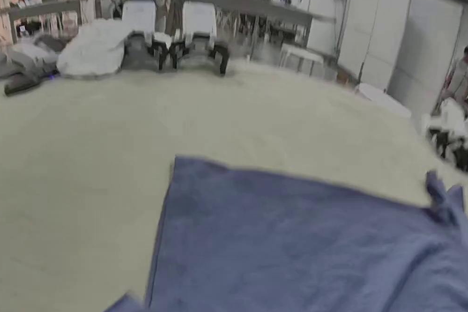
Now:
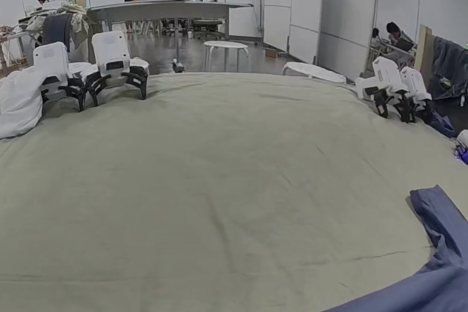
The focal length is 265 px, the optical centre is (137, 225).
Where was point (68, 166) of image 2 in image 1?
[144, 110]
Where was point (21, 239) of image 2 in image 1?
[90, 158]
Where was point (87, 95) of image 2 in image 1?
[168, 59]
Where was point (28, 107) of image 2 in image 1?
[110, 54]
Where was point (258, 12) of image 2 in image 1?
[338, 31]
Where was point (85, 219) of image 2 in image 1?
[158, 154]
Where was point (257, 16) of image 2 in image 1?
[337, 35]
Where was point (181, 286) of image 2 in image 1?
[247, 231]
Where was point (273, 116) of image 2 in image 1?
[342, 122]
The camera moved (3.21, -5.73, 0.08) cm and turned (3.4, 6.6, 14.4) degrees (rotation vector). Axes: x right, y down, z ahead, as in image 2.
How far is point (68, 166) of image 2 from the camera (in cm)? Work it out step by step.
Match in image 1: (144, 110)
Lens distortion: too large to triangulate
Depth: about 40.7 cm
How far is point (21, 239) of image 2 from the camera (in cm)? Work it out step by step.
Match in image 1: (90, 158)
Lens distortion: too large to triangulate
Depth: about 29.8 cm
